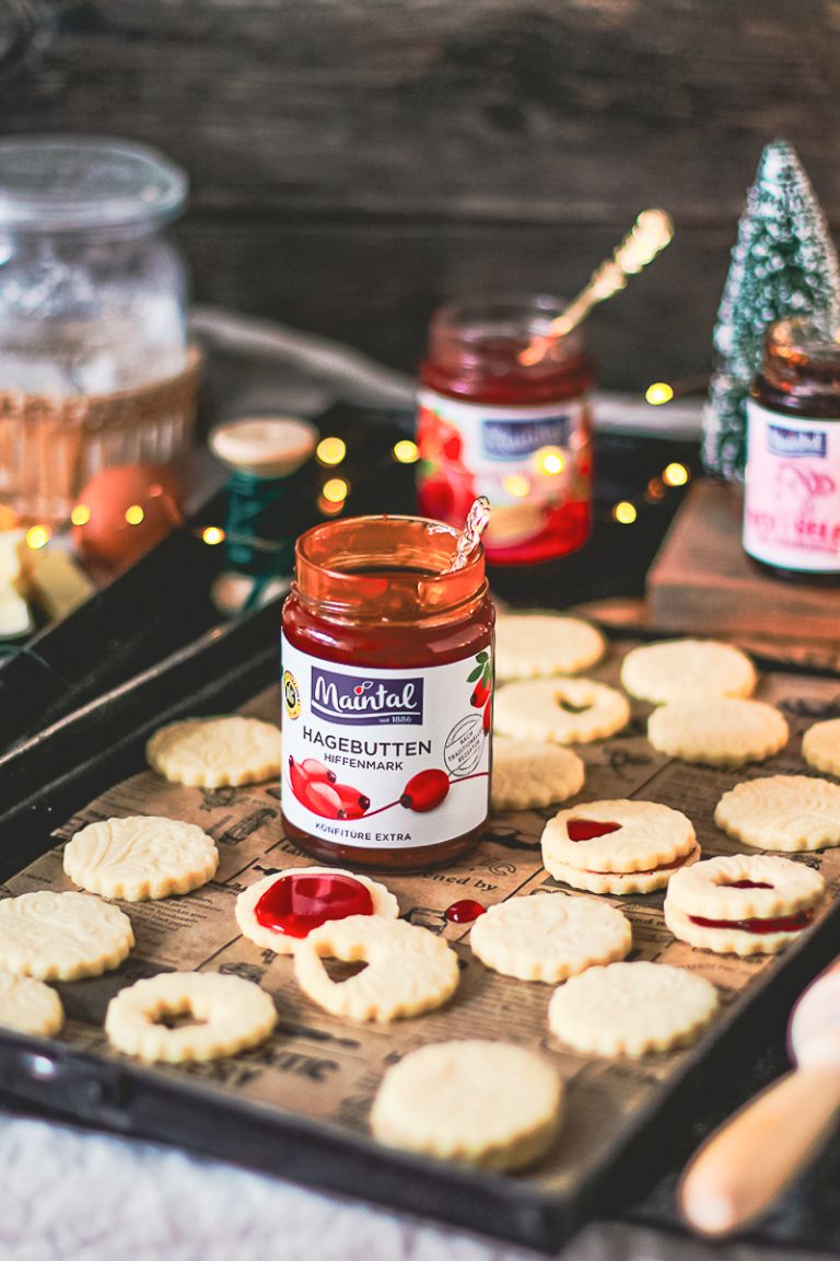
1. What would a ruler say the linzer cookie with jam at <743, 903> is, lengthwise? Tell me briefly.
Roughly 2.0 inches at its longest.
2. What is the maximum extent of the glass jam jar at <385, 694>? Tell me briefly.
It measures roughly 4.5 inches.
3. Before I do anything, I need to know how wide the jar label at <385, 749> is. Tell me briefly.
Maybe 2.6 inches.
